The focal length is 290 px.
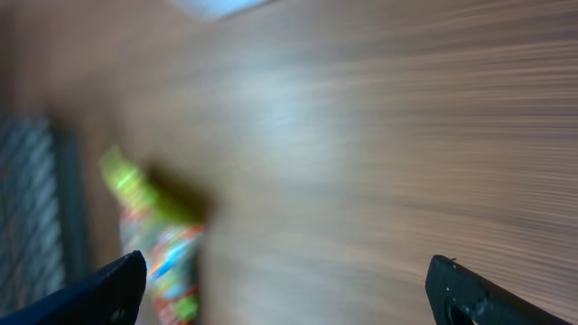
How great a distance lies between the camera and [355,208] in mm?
222

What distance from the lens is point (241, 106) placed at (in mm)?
280

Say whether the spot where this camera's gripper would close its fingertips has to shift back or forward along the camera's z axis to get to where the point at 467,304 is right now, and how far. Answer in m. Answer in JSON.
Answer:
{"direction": "back", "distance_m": 0.021}

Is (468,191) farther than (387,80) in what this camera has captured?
No

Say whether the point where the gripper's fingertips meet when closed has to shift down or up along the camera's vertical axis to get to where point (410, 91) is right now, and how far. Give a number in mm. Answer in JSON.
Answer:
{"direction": "up", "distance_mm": 81}

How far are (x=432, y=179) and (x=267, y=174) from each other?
0.14 metres

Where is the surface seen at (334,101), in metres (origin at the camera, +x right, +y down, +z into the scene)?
(0.037, -0.046, 0.225)

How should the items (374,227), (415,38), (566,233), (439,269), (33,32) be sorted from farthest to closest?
(33,32) > (374,227) > (415,38) > (566,233) > (439,269)

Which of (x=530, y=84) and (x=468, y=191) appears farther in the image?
(x=468, y=191)

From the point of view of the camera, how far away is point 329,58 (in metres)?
0.23

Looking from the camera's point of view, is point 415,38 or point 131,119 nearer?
point 415,38

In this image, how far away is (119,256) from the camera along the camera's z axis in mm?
443

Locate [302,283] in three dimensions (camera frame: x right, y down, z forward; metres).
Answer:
(0.014, 0.106, 0.254)

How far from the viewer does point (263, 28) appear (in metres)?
0.26

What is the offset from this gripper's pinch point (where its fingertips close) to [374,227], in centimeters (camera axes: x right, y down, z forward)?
(6.5, 1.3, 11.9)

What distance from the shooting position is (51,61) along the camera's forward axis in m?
0.54

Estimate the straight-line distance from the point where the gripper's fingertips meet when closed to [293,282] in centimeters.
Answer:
18.0

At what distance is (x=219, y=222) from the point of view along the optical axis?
0.31 meters

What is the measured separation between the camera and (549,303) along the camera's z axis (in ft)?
0.53

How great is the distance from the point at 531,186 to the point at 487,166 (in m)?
0.02

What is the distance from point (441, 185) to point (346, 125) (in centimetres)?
7.7

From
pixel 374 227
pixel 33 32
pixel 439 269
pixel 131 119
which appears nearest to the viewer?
pixel 439 269

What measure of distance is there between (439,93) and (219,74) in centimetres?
20.3

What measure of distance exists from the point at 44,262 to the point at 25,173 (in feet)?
0.46

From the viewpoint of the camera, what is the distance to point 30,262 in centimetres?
42.9

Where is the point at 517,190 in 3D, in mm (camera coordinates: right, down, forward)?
(132, 17, 165)
